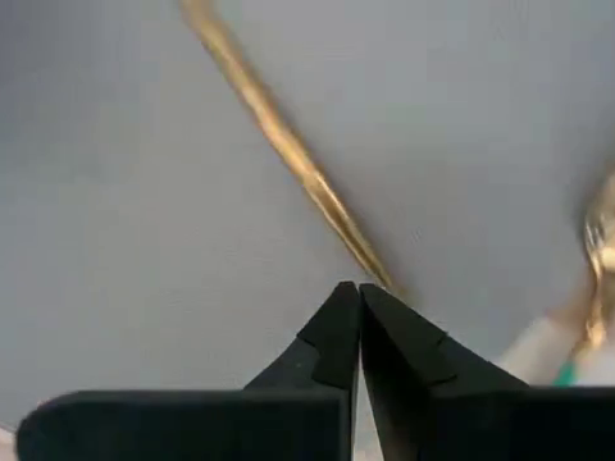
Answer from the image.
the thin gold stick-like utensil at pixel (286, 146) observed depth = 0.15 metres
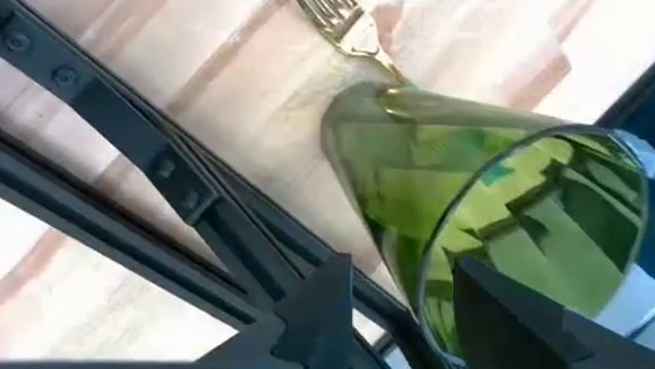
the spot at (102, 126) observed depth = 0.20 metres
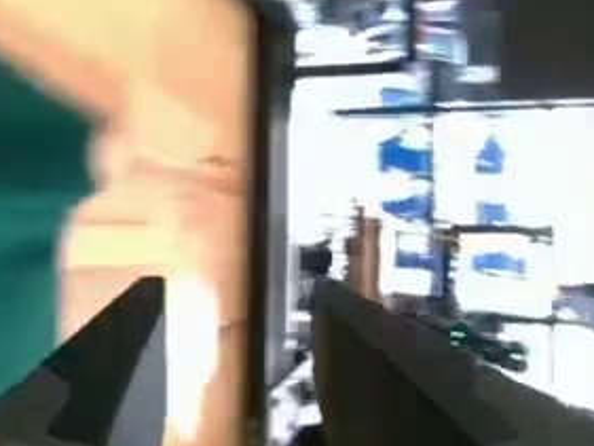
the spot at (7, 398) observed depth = 0.06 metres
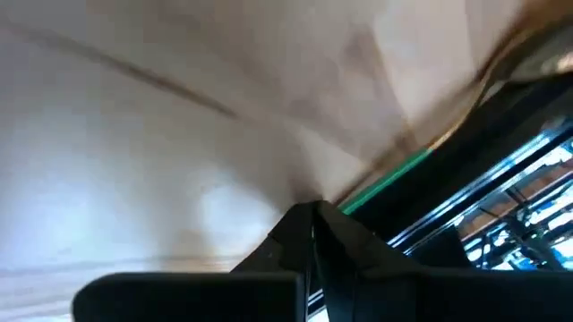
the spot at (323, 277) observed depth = 0.09 metres
